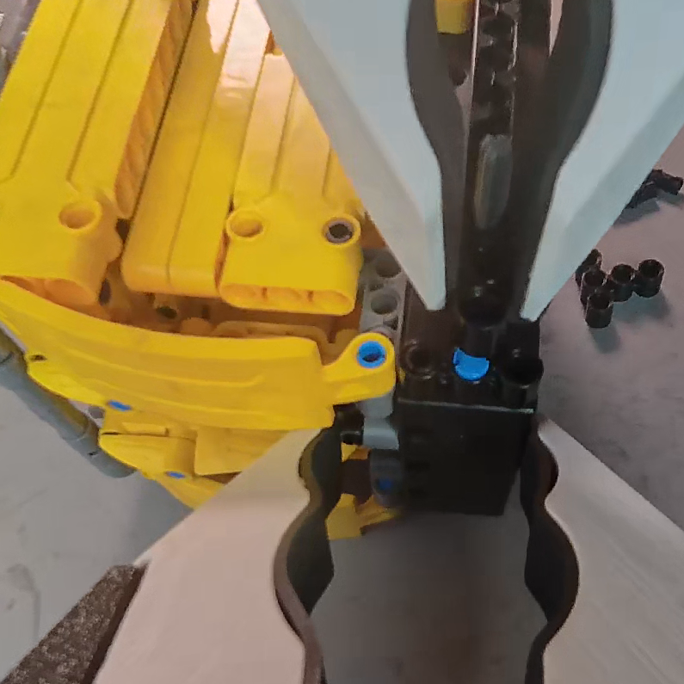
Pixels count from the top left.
### Okay, the surface at (x=232, y=84) versus the surface at (x=364, y=23): which one's closer to the camera?
the surface at (x=364, y=23)

### Pick the nearer of the surface at (x=639, y=226) and the surface at (x=394, y=643).
the surface at (x=394, y=643)

### how far past the surface at (x=206, y=672) is the surface at (x=664, y=359), depth-wise
In centimetres, please.
11.3 centimetres

### What's the camera depth reading for the surface at (x=466, y=59) in centimetres?
14.9 centimetres

